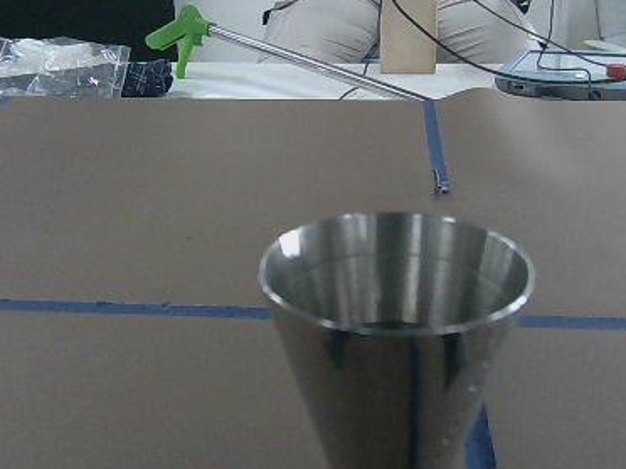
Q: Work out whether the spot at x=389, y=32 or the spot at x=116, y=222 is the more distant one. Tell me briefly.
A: Farther: the spot at x=389, y=32
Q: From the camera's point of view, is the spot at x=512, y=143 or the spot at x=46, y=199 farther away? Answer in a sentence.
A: The spot at x=512, y=143 lies farther out.
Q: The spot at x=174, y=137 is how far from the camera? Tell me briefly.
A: Somewhere near 24.6 inches.
